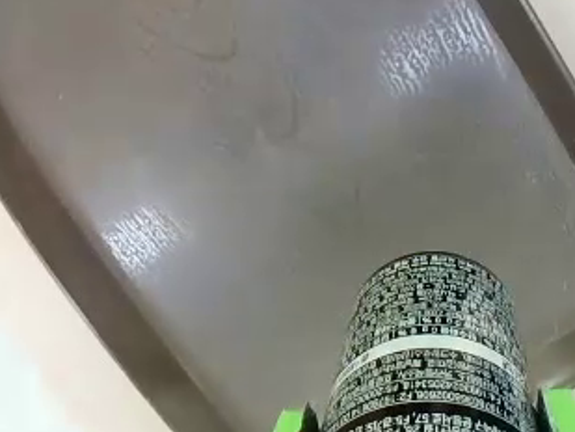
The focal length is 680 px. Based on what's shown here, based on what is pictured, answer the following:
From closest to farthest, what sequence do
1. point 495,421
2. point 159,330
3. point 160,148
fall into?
1. point 495,421
2. point 160,148
3. point 159,330

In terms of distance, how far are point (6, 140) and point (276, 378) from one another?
210mm

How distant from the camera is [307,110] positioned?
1.078ft

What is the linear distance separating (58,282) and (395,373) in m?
0.282

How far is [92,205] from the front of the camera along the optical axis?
1.242 feet

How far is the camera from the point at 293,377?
15.06 inches

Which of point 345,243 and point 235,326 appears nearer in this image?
point 345,243

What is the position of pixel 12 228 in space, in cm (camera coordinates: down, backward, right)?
(0.7, -40.1, -17.4)

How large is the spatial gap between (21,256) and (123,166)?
4.05 inches

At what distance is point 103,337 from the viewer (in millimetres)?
378

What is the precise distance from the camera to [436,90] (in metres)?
0.310

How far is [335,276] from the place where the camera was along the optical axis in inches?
13.93

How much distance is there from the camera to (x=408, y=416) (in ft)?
0.403

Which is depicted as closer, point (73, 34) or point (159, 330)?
point (73, 34)

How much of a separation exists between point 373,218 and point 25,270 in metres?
0.226

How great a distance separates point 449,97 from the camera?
30.9 cm

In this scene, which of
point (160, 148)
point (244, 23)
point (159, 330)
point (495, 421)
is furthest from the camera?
point (159, 330)

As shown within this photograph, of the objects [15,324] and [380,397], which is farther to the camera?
[15,324]

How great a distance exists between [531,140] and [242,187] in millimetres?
147

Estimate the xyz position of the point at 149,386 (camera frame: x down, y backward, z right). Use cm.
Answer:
(9.9, -38.5, -8.3)

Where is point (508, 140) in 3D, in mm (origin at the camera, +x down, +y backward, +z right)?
(-37, -309, 105)

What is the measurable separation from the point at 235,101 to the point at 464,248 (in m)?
0.137

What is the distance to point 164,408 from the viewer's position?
1.269ft
